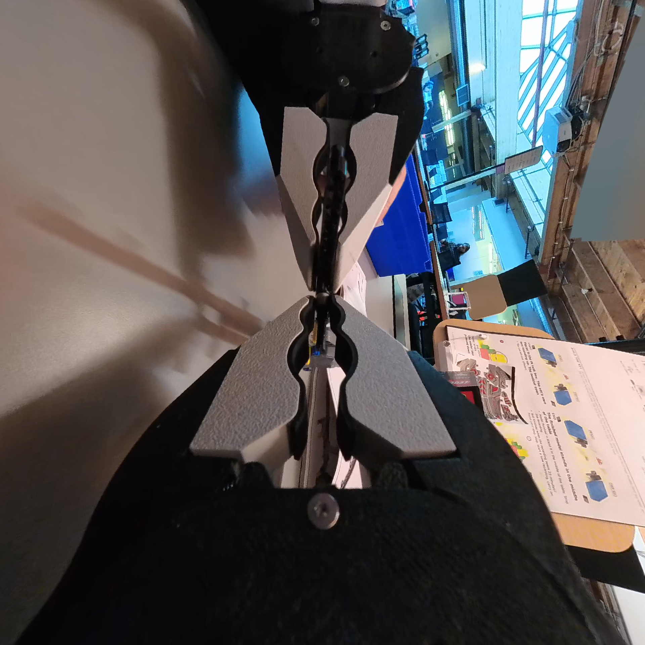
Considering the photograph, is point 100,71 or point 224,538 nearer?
point 224,538

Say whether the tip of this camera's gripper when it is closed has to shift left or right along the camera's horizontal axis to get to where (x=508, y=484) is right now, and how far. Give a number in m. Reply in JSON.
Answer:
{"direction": "right", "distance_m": 0.039}

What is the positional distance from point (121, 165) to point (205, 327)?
0.089m

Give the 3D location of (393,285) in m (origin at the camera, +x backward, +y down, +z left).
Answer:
(-0.687, -0.095, -0.180)

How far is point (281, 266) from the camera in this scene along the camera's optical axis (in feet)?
0.796

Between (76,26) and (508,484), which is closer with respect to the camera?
(508,484)

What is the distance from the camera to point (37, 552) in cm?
8.7

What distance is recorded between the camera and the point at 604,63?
373.3cm

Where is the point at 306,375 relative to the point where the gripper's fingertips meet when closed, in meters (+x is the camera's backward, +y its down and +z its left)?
(-0.098, 0.063, 0.015)

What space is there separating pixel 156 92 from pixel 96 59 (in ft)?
0.100

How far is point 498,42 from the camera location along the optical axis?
4.601 meters

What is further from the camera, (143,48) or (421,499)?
(143,48)

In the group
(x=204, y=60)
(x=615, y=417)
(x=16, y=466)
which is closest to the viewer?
(x=16, y=466)

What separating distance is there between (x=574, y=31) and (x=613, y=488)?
6.159 meters

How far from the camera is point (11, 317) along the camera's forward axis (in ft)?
0.298

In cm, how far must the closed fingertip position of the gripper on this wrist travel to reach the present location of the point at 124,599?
12.9

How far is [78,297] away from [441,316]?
2.263 m

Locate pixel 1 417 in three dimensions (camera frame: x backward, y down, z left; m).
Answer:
(-0.085, 0.030, 0.101)

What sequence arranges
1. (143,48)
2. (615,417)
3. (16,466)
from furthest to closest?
(615,417), (143,48), (16,466)

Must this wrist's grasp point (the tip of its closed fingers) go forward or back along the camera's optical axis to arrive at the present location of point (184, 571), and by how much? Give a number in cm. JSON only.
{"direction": "back", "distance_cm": 11.0}

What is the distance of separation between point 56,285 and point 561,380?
0.639 metres

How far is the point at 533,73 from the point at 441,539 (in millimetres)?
7334

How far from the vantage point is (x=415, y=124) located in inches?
5.80

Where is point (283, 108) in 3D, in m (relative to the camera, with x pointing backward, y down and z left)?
(-0.153, -0.121, 0.022)

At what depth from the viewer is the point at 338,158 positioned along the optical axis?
0.475 feet

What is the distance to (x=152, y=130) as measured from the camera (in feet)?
0.492

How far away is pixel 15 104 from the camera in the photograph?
0.101 metres
